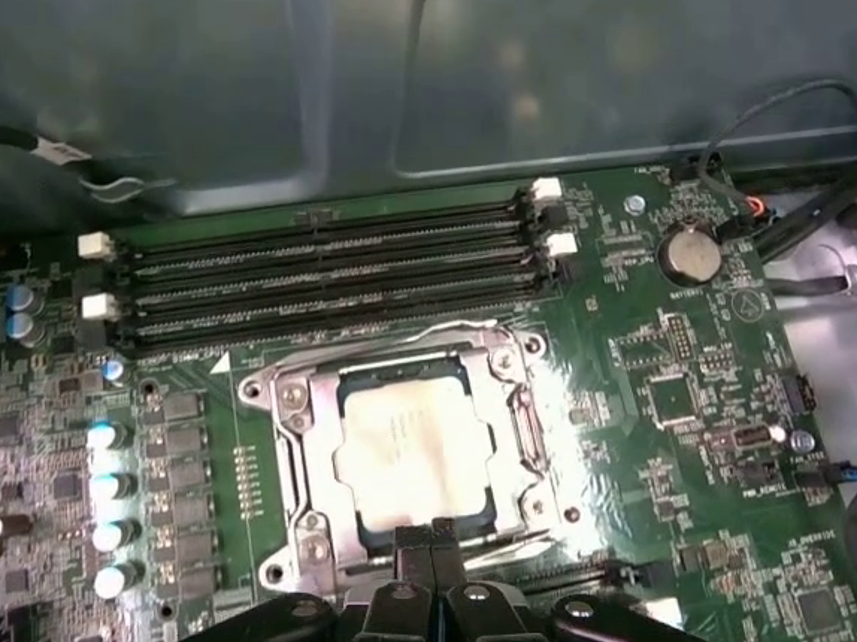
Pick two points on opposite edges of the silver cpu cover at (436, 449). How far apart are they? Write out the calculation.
Real size: about 8.3 cm
Opposite edges: (281, 480), (541, 429)
Size in pixels = sqrt((541 - 281)^2 + (480 - 429)^2) = 265 px
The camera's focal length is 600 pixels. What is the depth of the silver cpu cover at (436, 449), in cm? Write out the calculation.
Distance from the camera = focal length * real size / size in pixels = 600 * 8.3 / 265 = 18.8 cm
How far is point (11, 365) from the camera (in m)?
0.18
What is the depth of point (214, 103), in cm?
15.5
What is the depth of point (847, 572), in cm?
19.3
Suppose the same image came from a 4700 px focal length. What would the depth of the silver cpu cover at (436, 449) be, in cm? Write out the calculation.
Distance from the camera = focal length * real size / size in pixels = 4700 * 8.3 / 265 = 147.2 cm
